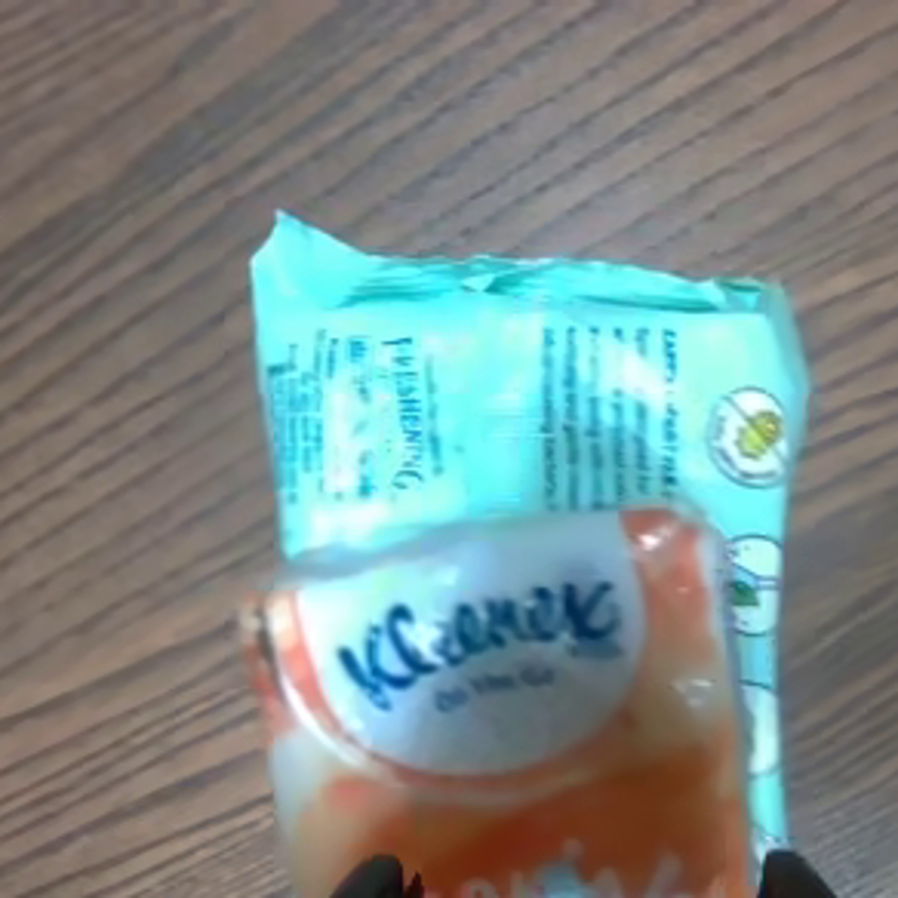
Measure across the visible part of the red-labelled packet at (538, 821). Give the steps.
Real size ≈ 5.0 cm
Edges: (286, 853), (741, 796)
Size in pixels = sqrt((741 - 286)^2 + (853 - 796)^2) = 459 px
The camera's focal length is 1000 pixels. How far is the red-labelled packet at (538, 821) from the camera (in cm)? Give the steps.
Distance = focal length * real size / size in pixels = 1000 * 5.0 / 459 = 10.9 cm
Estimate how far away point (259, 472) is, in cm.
23.8
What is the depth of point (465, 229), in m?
0.237
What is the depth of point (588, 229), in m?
0.237
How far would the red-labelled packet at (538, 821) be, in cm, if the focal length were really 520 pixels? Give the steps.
Distance = focal length * real size / size in pixels = 520 * 5.0 / 459 = 5.7 cm
